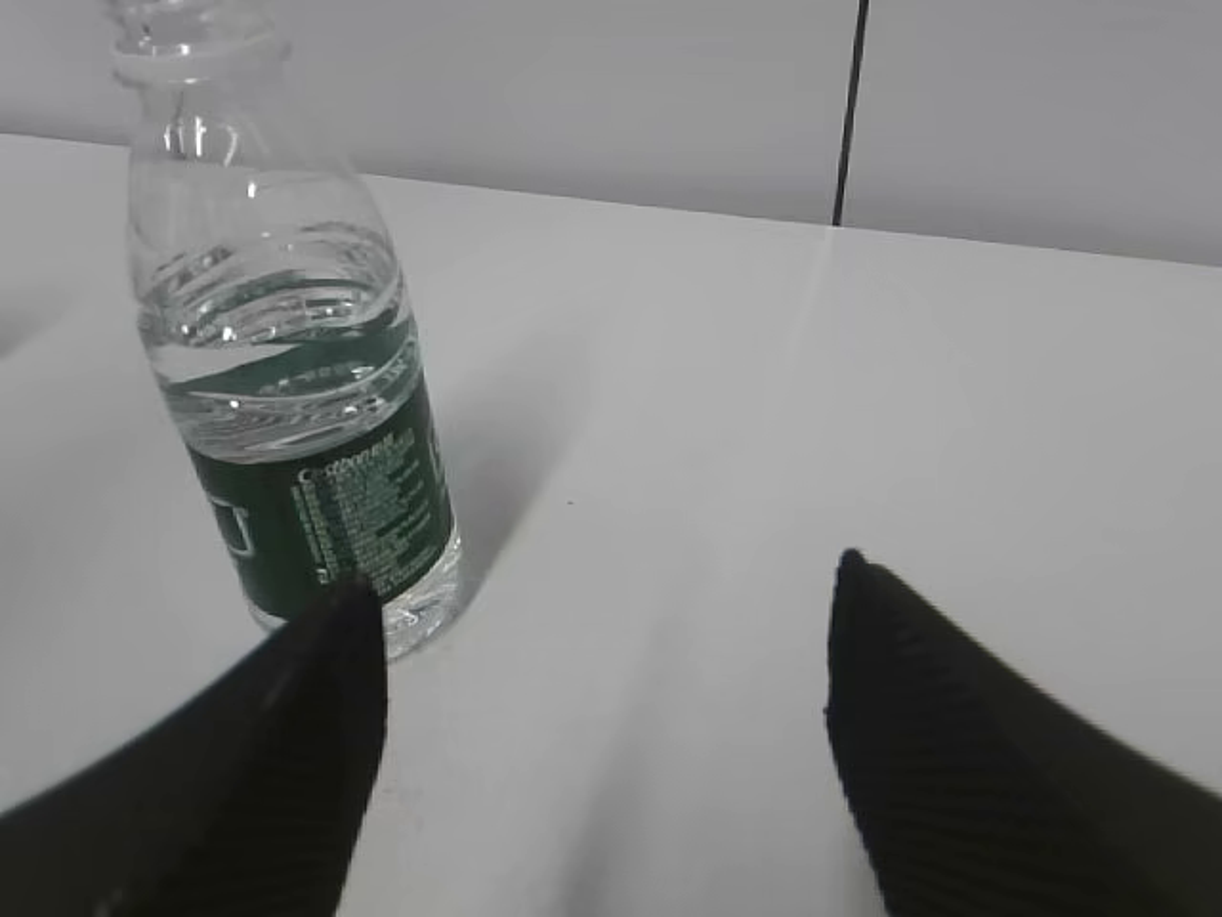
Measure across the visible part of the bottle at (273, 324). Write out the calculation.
True span ≈ 5.7 cm
Edges: (147, 356), (408, 290)
Span in pixels = sqrt((408 - 147)^2 + (356 - 290)^2) = 269 px
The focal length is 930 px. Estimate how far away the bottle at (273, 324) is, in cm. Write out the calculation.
Distance = focal length * true span / span in pixels = 930 * 5.7 / 269 = 19.7 cm
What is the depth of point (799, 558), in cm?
28.8
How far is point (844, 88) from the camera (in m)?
0.451
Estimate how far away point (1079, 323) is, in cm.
38.4
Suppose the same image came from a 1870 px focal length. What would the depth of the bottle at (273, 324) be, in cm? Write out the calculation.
Distance = focal length * true span / span in pixels = 1870 * 5.7 / 269 = 39.6 cm
